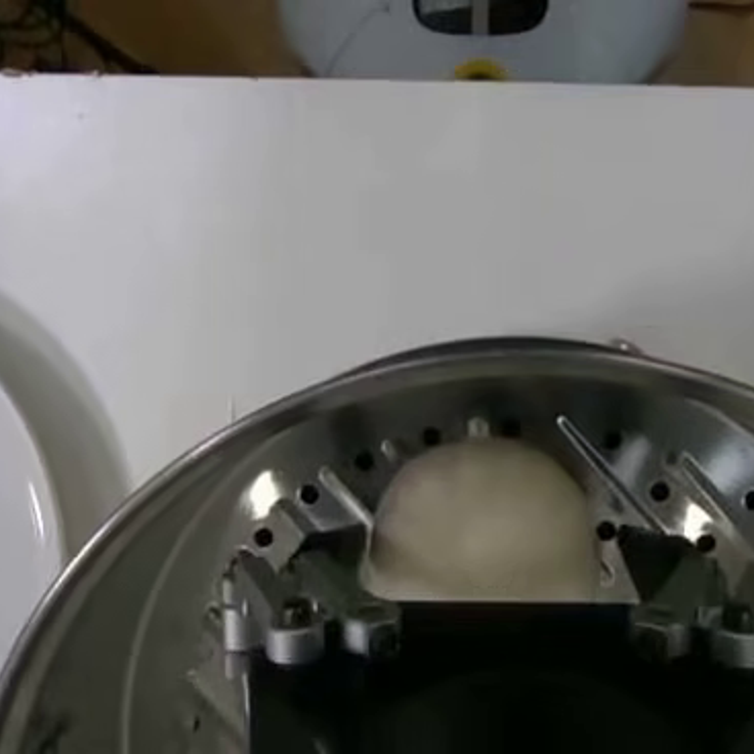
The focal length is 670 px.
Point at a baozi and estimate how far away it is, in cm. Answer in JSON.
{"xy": [476, 523], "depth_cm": 21.6}
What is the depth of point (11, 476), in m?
0.378
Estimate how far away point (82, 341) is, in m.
0.381
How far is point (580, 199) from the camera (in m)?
0.373
